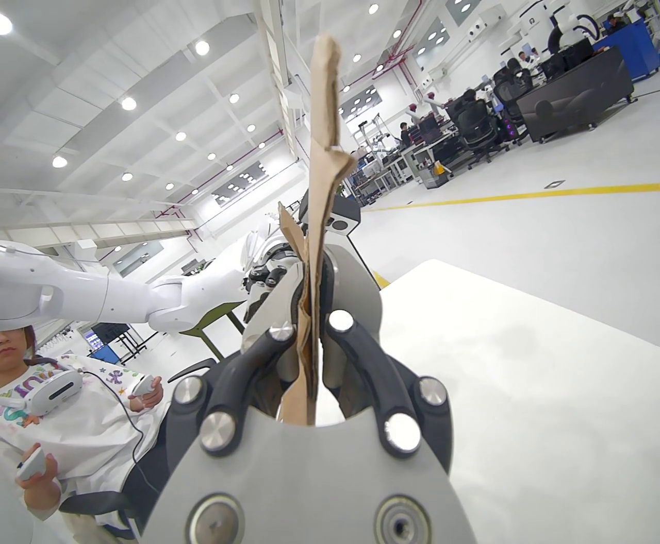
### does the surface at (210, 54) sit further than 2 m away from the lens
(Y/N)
Y

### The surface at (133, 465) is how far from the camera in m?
0.578

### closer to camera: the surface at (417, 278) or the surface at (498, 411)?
surface at (498, 411)

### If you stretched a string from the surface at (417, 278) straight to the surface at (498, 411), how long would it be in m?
0.368

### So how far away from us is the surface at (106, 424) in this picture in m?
0.653

